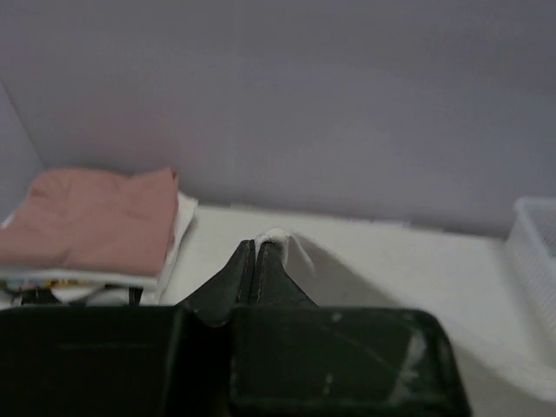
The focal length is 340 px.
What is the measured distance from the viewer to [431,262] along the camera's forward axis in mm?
666

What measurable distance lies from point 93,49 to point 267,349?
59.5 centimetres

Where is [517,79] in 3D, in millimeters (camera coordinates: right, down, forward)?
(359, -193, 492)

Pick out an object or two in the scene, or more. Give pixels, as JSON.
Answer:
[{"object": "t-shirt", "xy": [280, 239]}]

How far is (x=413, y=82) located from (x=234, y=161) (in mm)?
325

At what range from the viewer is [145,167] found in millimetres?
666

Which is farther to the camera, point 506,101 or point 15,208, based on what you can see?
point 15,208

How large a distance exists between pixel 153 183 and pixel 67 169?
161 millimetres

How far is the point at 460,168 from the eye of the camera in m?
0.618

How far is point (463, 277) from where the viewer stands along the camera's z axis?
2.133 ft

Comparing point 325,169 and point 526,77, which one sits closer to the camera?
point 526,77

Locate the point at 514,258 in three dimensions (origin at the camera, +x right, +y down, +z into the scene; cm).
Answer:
(48.9, 9.4, 67.8)

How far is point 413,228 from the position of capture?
0.729 meters

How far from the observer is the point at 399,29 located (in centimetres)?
45.5

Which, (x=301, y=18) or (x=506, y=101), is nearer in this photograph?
(x=301, y=18)

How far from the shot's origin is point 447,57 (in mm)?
477

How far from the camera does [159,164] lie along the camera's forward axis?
0.657 meters

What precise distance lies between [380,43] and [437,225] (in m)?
0.426
